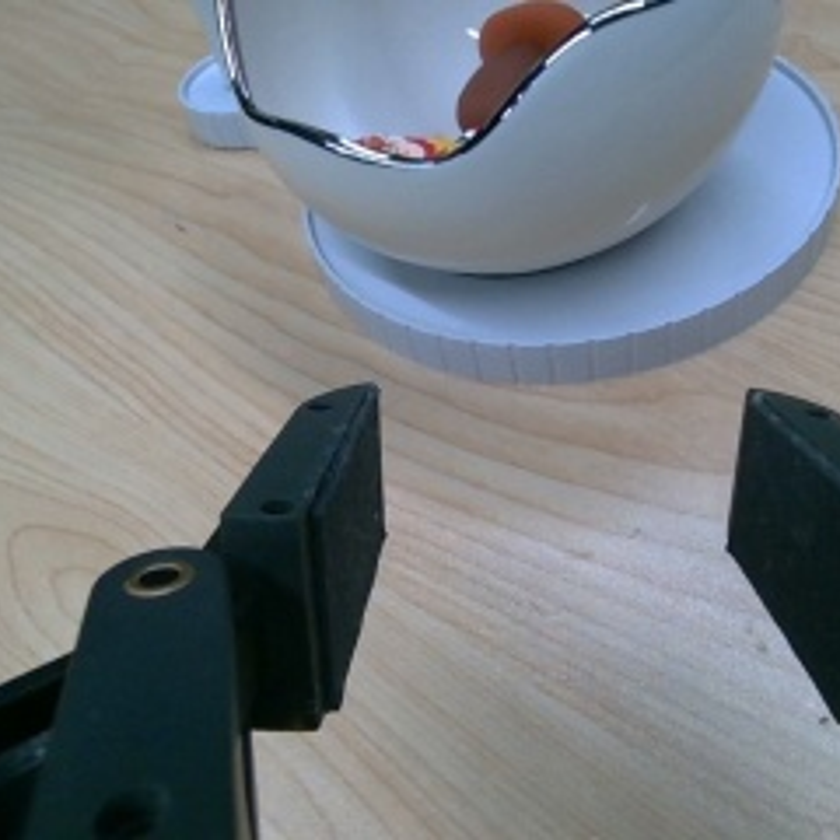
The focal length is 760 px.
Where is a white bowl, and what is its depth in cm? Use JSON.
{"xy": [596, 148], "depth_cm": 15.0}
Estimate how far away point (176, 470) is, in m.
0.20
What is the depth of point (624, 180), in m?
0.16
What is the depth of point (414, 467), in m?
0.19
